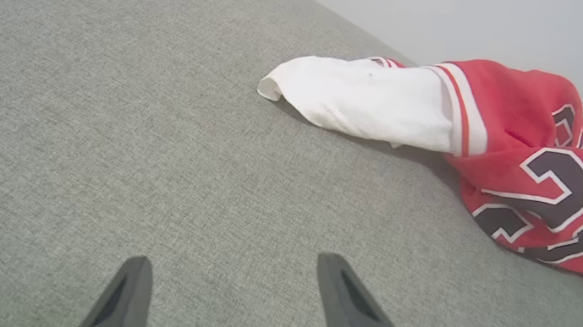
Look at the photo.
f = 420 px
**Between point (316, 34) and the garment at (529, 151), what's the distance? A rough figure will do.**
about 196 millimeters

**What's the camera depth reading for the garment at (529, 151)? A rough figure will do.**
about 247 millimeters

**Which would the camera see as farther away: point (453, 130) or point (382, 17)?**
point (382, 17)

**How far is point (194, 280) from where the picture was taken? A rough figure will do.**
about 177 millimeters

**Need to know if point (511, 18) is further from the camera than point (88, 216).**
yes

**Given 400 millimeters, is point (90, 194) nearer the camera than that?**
yes

